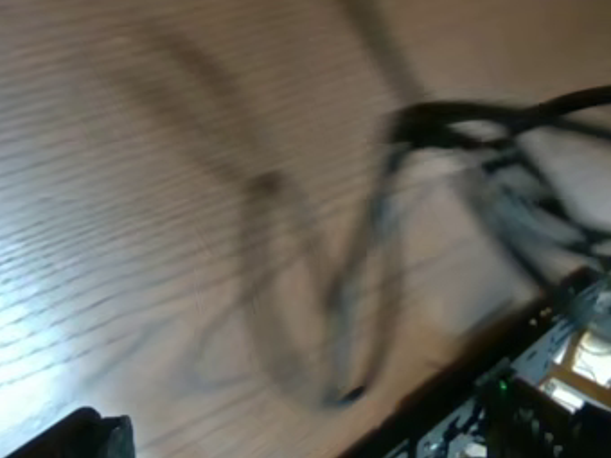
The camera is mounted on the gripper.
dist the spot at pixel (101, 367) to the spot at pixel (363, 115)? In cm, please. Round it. about 18 centimetres
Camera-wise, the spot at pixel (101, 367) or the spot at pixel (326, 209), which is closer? the spot at pixel (101, 367)
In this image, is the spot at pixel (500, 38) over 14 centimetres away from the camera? yes
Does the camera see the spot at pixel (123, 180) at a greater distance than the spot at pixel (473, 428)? no
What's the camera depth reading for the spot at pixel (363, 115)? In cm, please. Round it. about 31 centimetres
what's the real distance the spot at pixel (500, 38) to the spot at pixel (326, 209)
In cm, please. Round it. about 16 centimetres
